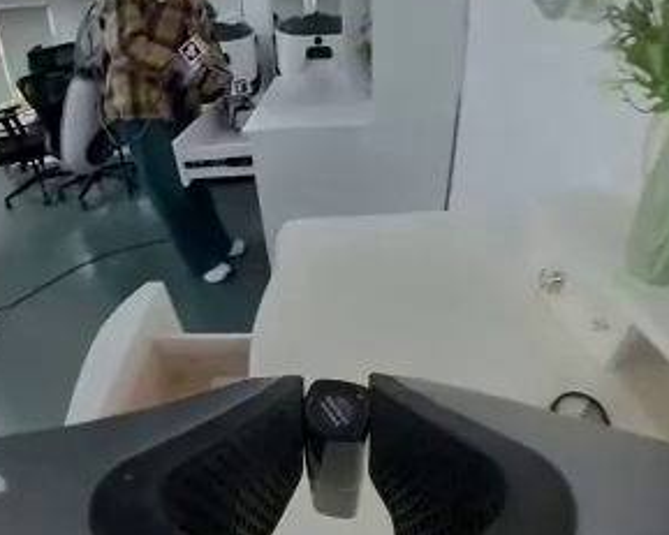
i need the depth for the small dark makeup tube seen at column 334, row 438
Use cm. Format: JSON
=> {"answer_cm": 10}
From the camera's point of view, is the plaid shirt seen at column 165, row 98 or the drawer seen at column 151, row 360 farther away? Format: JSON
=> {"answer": "plaid shirt"}
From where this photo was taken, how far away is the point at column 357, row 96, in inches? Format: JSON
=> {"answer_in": 47}
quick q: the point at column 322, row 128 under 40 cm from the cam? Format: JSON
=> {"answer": false}
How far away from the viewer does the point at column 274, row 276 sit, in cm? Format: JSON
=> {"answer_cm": 42}
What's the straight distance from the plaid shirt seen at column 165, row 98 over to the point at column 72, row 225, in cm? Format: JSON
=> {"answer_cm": 150}
